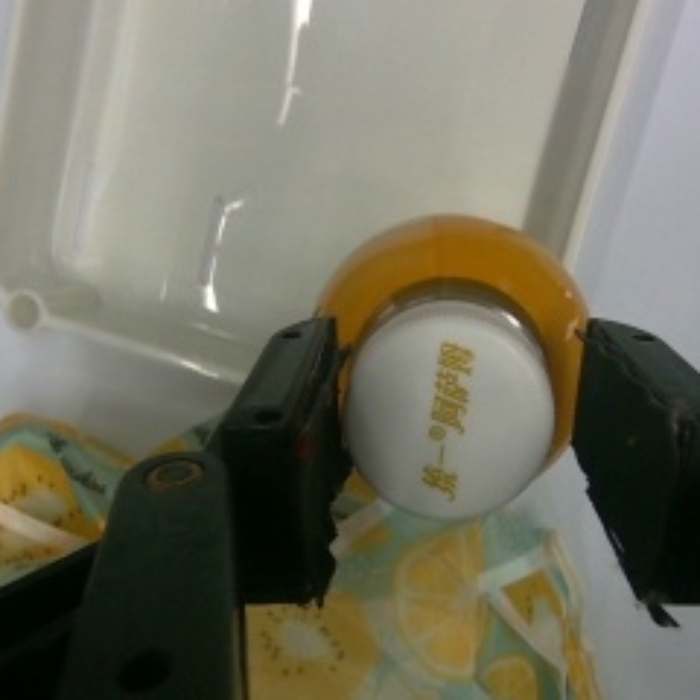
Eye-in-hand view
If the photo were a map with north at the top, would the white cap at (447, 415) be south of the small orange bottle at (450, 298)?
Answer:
yes
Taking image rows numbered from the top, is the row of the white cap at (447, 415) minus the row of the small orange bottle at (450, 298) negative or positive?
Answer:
positive
